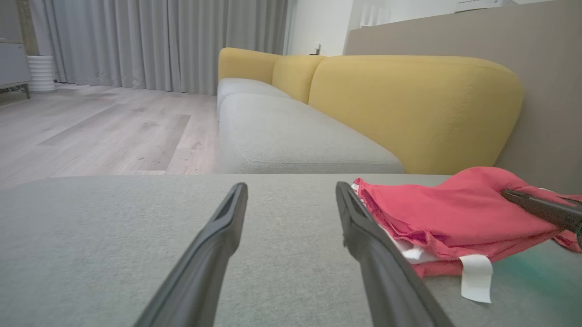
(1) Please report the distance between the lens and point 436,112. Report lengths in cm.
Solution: 67 centimeters
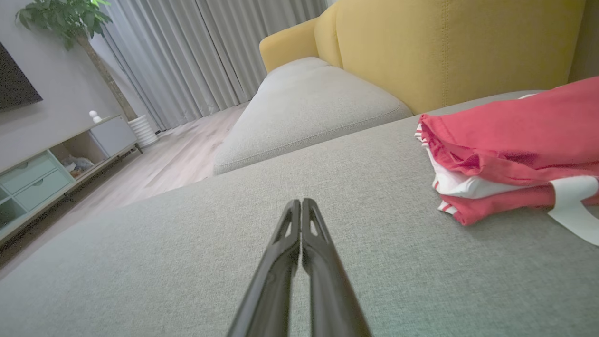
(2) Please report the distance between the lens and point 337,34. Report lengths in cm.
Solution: 143 centimeters
